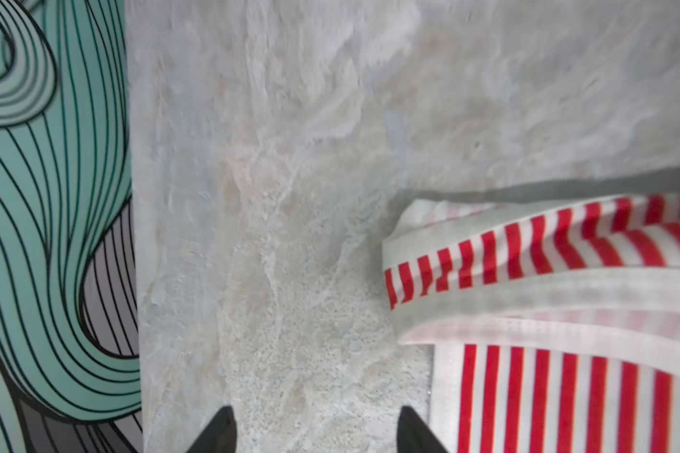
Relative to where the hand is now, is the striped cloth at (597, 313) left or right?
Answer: right
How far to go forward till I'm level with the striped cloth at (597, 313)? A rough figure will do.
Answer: ~3 centimetres
